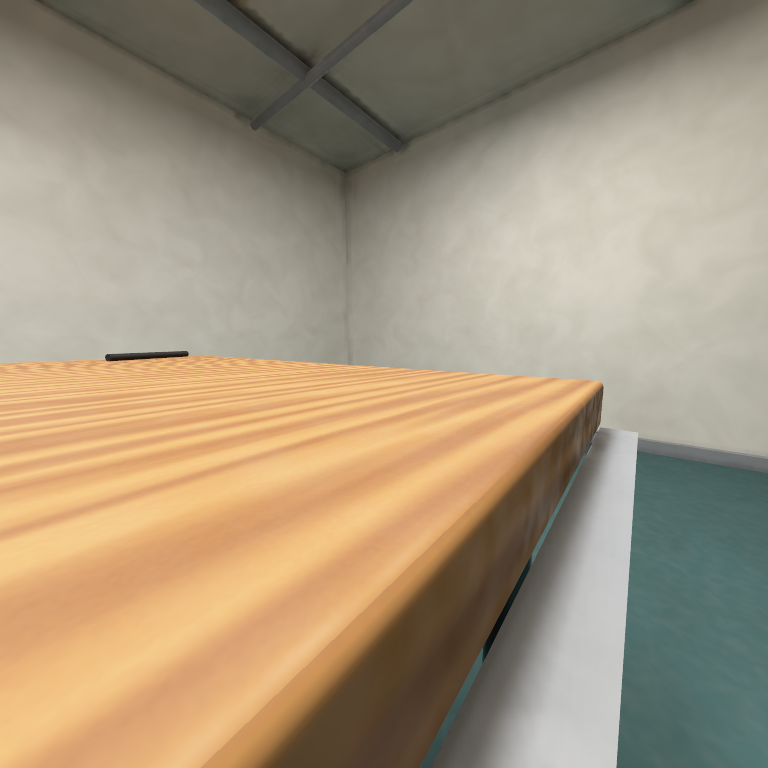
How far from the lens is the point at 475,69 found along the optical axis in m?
2.73

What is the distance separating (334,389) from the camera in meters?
0.44

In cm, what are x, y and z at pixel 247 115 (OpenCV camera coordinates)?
(-142.9, -281.0, 327.8)

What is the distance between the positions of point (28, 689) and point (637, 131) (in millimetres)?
3736

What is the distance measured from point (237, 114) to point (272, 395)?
166.38 inches

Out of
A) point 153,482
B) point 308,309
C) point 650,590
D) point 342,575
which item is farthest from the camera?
point 308,309

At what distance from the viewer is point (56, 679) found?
0.06 metres

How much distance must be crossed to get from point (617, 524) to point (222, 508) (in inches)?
11.42

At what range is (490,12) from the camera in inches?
88.93

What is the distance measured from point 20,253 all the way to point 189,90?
81.59 inches

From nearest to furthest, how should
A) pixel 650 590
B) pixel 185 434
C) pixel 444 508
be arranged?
pixel 444 508 < pixel 185 434 < pixel 650 590

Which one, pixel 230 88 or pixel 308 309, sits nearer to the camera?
pixel 230 88

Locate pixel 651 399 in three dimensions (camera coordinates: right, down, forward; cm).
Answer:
(218.8, 12.7, 256.1)

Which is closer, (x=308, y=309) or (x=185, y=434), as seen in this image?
(x=185, y=434)

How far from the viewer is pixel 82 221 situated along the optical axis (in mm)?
2432

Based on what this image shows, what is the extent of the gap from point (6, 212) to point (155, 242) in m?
0.85

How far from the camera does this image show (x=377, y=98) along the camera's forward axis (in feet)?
10.03

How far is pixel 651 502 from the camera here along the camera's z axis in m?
1.76

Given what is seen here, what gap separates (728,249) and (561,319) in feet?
3.63

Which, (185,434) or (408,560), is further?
(185,434)

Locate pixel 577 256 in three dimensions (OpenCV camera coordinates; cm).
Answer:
(171.5, -113.0, 277.6)

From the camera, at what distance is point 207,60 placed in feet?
8.64

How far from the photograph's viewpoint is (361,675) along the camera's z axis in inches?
2.92
